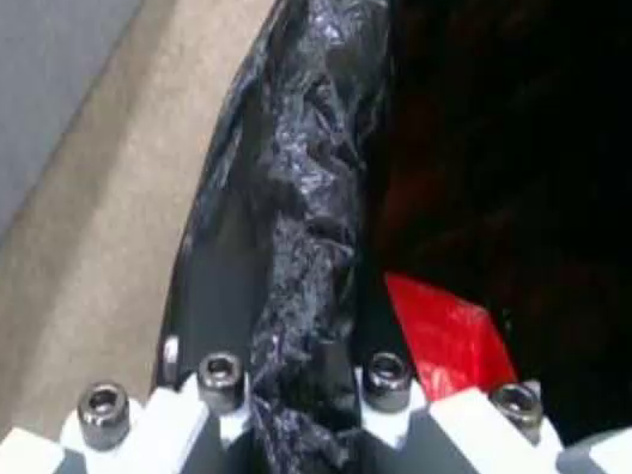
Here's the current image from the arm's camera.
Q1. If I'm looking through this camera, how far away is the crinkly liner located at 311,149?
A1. 4.2 inches.

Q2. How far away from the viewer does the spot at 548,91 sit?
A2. 8.7 inches.

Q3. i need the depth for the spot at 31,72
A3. 18.6 inches.

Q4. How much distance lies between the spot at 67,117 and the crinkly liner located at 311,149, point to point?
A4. 19.6 inches.

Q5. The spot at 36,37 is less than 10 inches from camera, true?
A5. No.

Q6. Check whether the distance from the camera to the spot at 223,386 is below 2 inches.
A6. No.

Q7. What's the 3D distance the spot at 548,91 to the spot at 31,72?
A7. 16.4 inches.

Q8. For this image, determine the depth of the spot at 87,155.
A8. 21.2 inches.

